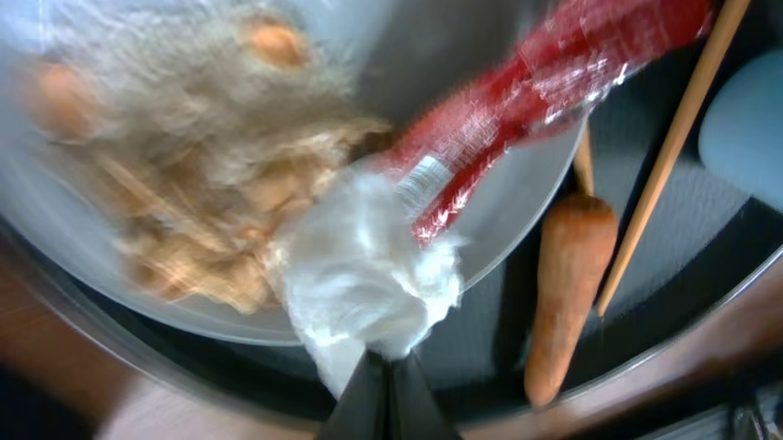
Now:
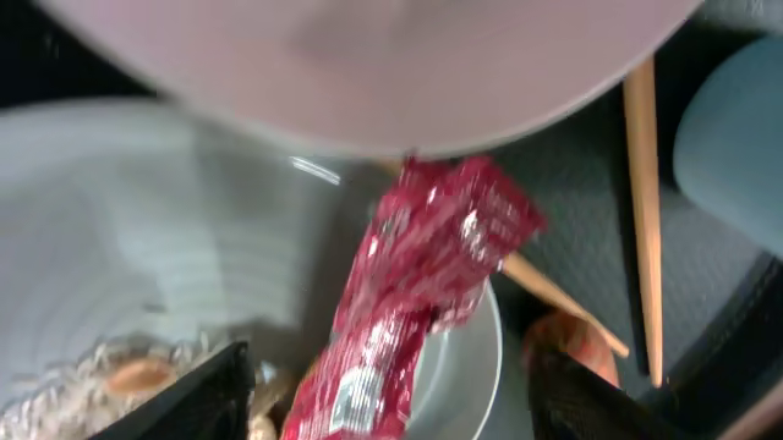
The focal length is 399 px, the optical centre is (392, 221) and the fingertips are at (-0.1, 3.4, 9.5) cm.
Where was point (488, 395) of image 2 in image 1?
[529, 218]
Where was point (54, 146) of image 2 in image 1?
out of view
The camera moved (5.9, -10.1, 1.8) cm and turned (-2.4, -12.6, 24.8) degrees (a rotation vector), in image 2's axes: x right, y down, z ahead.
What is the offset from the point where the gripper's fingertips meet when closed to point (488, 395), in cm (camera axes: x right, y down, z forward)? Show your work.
Same point in image 1: (529, 218)
Lens distortion: small
With the camera's turn undone = (529, 218) rotated by (2.4, 12.6, -24.8) degrees = (615, 117)
Disparity in y = 117 - 395 = -278 px
Pixels from centre = 117 - 221 = -104 px
Depth = (focal length · move down - pixels from centre · move ahead) / disparity = (399 · (-10.1) - (-104) · 1.8) / (-278) = (-4029.9 - (-187.2)) / (-278) = -3842.7 / (-278) = 13.8 cm
Right of the camera = (x - centre x) · depth / focal length = (488 - 392) · 13.8 / 399 = 3.3 cm
Down from the camera = (y - centre y) · depth / focal length = (395 - 221) · 13.8 / 399 = 6.0 cm
Offset = (right, down, depth) - fingertips = (3.3, 6.0, 13.8) - (-0.1, 3.4, 9.5) = (3.4, 2.6, 4.3) cm
Between the fingers? no
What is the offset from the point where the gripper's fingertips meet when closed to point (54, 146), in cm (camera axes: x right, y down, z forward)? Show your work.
Same point in image 1: out of view, so can't triangulate
Depth by eye ≈ 8.4 cm
Right of the camera = (x - centre x) · depth / focal length = (54 - 392) · 8.4 / 399 = -7.1 cm
Down from the camera = (y - centre y) · depth / focal length = (146 - 221) · 8.4 / 399 = -1.6 cm
Offset = (right, down, depth) - fingertips = (-7.1, -1.6, 8.4) - (-0.1, 3.4, 9.5) = (-7.0, -5.0, -1.1) cm
Between the fingers? no
